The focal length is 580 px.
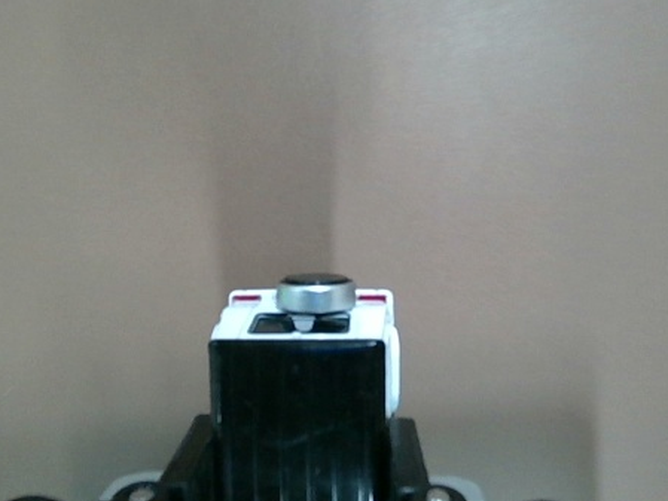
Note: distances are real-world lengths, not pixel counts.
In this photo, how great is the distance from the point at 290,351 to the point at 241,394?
1.5 cm

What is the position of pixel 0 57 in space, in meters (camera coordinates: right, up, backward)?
(-0.150, 0.087, -0.258)

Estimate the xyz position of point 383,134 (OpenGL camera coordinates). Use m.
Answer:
(0.022, 0.051, -0.253)

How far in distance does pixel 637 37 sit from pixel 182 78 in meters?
0.20

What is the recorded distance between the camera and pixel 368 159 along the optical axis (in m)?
0.26

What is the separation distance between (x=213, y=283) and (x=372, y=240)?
75 mm

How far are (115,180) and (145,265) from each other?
41 millimetres

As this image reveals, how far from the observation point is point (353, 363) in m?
0.13

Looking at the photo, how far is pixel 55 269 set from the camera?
270 mm

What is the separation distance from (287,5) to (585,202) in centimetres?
15.7

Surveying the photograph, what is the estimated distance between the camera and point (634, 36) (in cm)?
24.3

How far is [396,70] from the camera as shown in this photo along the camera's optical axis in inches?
9.84

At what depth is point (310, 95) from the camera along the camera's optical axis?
0.26 m

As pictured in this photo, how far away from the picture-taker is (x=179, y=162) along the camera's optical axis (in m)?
0.26

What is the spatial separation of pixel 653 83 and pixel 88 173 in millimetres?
254

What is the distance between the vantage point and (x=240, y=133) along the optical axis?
0.26m

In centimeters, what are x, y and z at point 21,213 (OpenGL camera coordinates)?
(-14.4, 1.7, -26.7)

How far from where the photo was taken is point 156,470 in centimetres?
27.0
